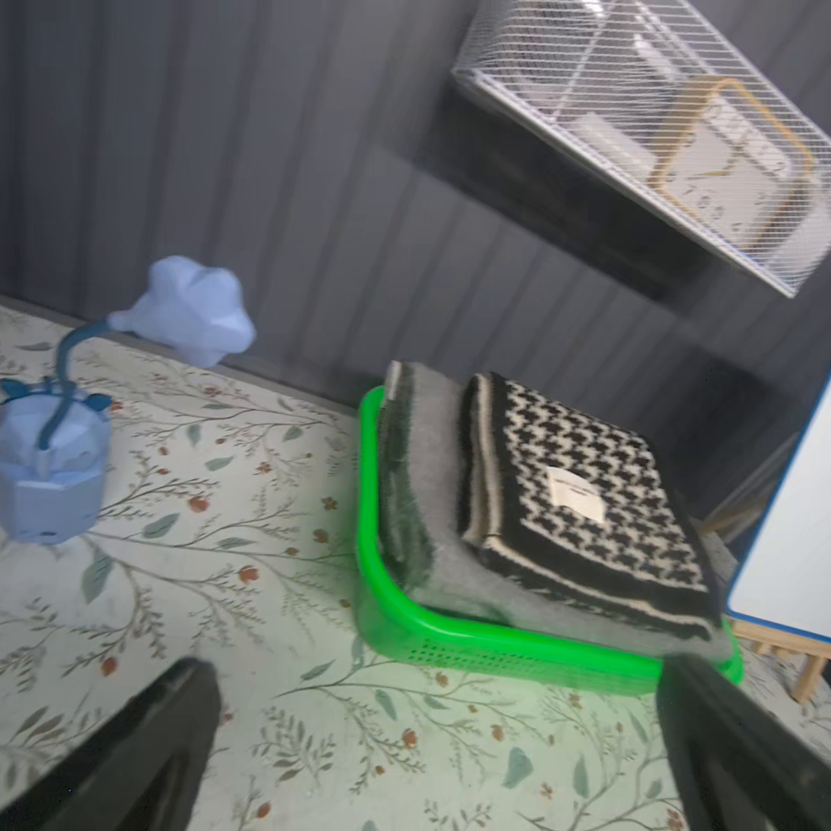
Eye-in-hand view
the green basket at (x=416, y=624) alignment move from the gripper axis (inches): left by 0.4 / down by 6.0
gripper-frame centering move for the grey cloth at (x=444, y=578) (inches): right by 0.3 / down by 5.4
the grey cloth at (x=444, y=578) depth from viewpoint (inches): 11.9
